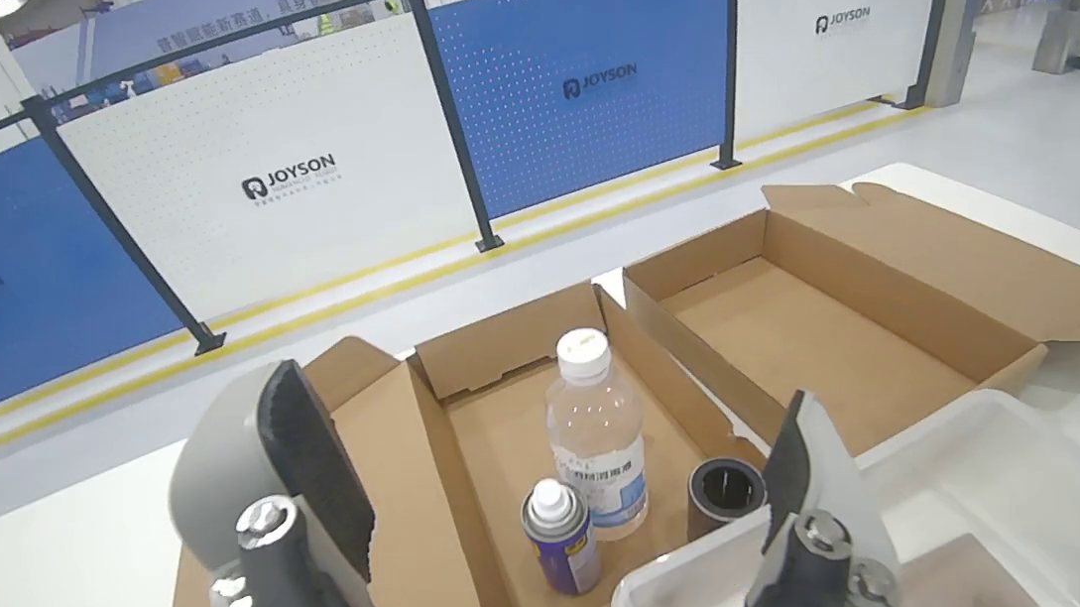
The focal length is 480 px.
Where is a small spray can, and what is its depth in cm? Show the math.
Position in the image: (562, 537)
Edge pixels: (534, 549), (591, 523)
Size in pixels = sqrt((591 - 534)^2 + (549 - 523)^2) = 63 px
True size: about 3.9 cm
Distance from the camera = focal length * true size / size in pixels = 480 * 3.9 / 63 = 29.7 cm
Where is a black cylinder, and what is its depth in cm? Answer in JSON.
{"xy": [724, 496], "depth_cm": 33.2}
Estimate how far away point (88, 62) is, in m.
1.899
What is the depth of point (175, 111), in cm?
175.7
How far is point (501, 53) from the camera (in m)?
2.041
